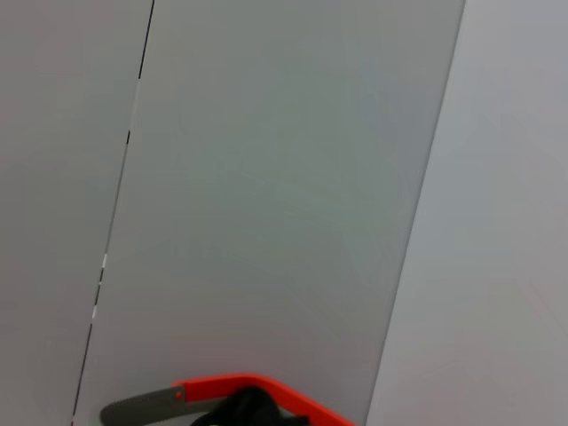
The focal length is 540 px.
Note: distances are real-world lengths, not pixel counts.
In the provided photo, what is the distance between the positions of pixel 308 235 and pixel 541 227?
272 mm

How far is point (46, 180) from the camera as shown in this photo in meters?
0.59

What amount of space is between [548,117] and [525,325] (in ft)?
0.70

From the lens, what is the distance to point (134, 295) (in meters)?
0.64

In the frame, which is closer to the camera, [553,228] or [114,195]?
[553,228]

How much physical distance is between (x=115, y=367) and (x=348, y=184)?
362mm

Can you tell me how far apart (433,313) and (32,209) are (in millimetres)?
479

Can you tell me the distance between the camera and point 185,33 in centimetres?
60.3

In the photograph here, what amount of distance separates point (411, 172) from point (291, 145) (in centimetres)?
17.1

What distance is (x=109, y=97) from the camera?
23.28 inches

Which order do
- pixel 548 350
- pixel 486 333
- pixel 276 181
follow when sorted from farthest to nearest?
pixel 276 181 > pixel 486 333 > pixel 548 350

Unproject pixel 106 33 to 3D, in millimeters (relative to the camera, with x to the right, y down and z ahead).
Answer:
(-196, -194, 580)

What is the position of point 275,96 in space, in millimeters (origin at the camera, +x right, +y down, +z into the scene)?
(-17, -141, 644)

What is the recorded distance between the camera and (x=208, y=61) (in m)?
0.61

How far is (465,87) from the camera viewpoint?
2.225 ft

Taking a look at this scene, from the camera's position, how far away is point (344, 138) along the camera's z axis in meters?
0.68

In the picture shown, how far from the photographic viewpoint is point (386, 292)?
2.407 feet

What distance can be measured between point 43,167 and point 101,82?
0.11 metres

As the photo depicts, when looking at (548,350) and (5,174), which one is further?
(5,174)

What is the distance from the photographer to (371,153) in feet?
2.27

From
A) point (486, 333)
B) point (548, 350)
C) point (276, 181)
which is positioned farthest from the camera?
point (276, 181)

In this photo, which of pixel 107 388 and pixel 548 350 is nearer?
pixel 548 350

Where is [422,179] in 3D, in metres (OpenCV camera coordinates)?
(0.178, -0.046, 0.722)
